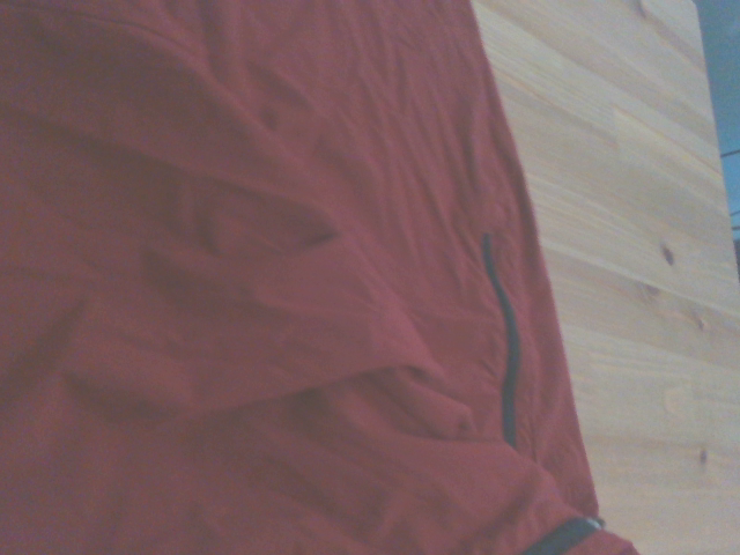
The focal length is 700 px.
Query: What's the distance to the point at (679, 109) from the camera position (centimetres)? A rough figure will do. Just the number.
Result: 62
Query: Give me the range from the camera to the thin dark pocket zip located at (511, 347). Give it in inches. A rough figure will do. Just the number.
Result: 15
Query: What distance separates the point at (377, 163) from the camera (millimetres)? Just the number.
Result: 350
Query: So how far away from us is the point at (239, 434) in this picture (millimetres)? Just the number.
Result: 265
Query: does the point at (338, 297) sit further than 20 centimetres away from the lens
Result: Yes.
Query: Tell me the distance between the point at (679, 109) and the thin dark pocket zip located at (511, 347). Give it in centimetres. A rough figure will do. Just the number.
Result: 36
